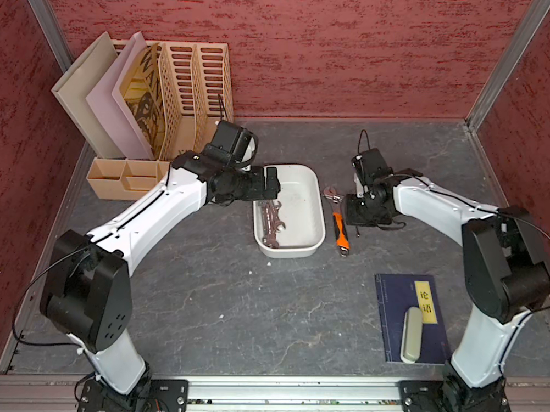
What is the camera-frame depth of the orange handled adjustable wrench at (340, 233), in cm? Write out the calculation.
Edge pixels: (336, 212), (345, 254)
Physical size: about 10.6 cm
Apparent size = sqrt((345 - 336)^2 + (254 - 212)^2) = 43 px
Focal length: about 400 px
Depth = focal length * physical size / apparent size = 400 * 10.6 / 43 = 98.6 cm
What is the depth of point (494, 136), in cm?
117.2
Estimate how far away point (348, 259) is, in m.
0.944
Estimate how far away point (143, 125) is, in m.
0.989
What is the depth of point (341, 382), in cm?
79.0
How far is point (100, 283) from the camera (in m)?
0.445
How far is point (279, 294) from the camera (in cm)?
89.3
